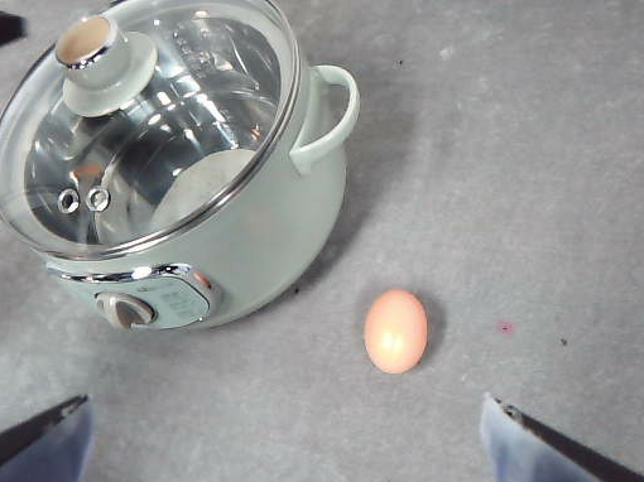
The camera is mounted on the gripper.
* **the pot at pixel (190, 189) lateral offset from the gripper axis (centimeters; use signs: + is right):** -9.6
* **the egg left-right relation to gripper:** right
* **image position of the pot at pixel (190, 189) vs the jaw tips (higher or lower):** higher
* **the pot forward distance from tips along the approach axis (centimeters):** 38.4
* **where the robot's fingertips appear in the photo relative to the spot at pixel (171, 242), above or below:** below
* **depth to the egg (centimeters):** 37.5
